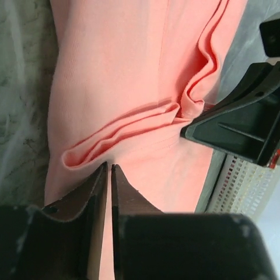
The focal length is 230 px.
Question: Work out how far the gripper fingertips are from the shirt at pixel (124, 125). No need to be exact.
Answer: approx. 3 cm

